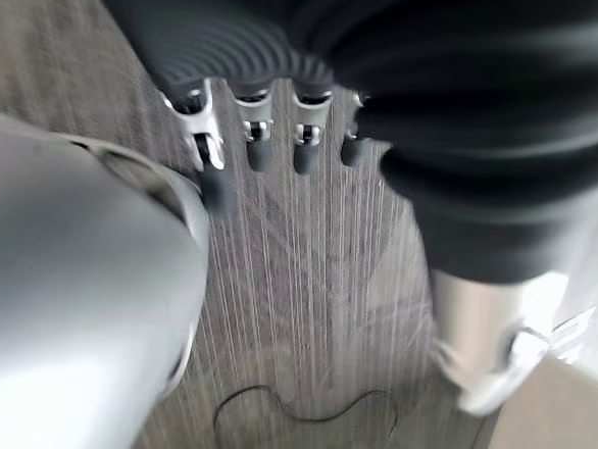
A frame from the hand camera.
Is the point at (93, 162) farther from the camera than the point at (254, 50), or is it the other way around?
point at (93, 162)

Is the point at (73, 177) farther from the camera than the point at (484, 319), or is it the other way around?
point at (73, 177)

Is the point at (150, 141) farther from the camera than the point at (231, 303), or is it the other way around?
point at (231, 303)

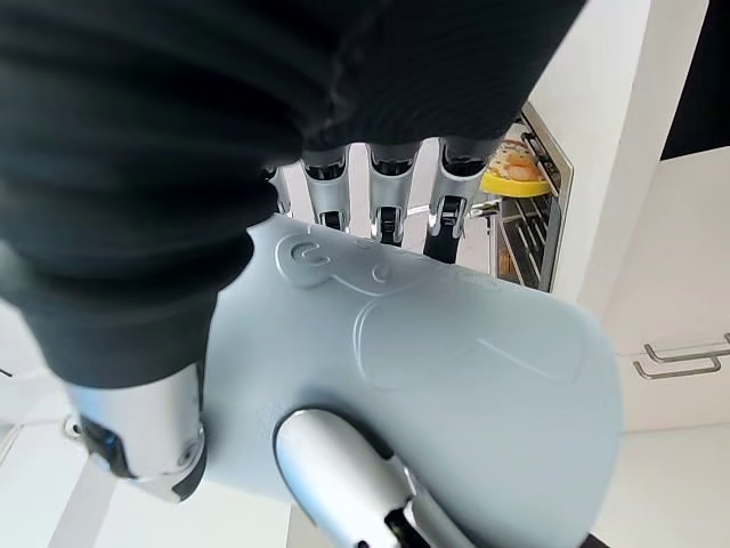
Is the point at (252, 426) farther from the camera than the point at (436, 111), or is it the other way around?
point at (252, 426)

Is the point at (162, 40) farther from the camera than the point at (615, 417), or is it the other way around?
point at (615, 417)

Is the point at (159, 159) farther from the camera than the point at (281, 279), or is it the other way around?
point at (281, 279)

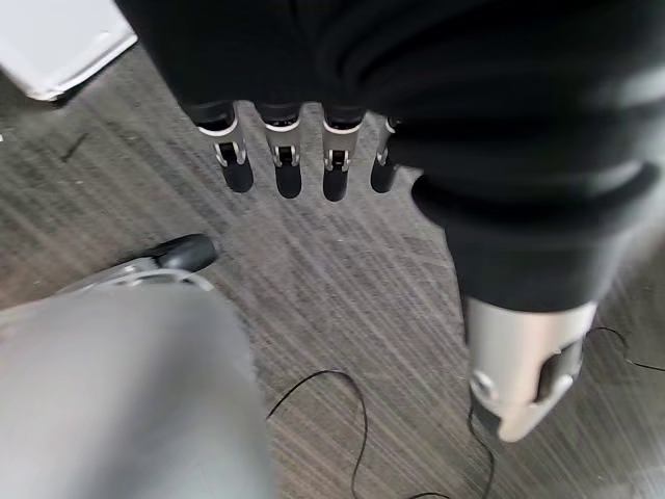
Is the point at (187, 210) farther from the camera than the point at (200, 28), or is it the other way around?
point at (187, 210)

Is the point at (587, 396) farther from the camera than the point at (558, 387), or is it the other way around?
point at (587, 396)

Is the point at (546, 466) farther from the camera than the point at (246, 240), or is it the other way around?
point at (546, 466)

